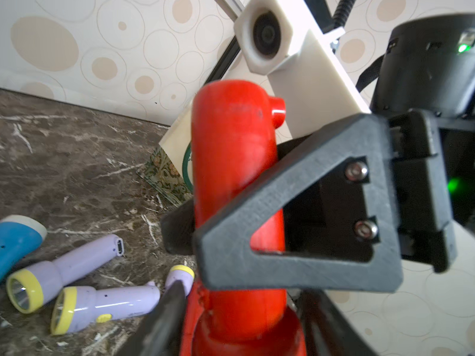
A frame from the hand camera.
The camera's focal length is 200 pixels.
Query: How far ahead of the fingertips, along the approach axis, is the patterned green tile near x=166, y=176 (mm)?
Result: 373
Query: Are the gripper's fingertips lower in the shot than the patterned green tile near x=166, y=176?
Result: yes
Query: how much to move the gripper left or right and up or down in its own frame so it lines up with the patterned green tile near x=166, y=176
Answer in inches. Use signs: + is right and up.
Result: (-7.2, -5.0)
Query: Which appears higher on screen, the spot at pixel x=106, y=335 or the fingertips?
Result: the fingertips
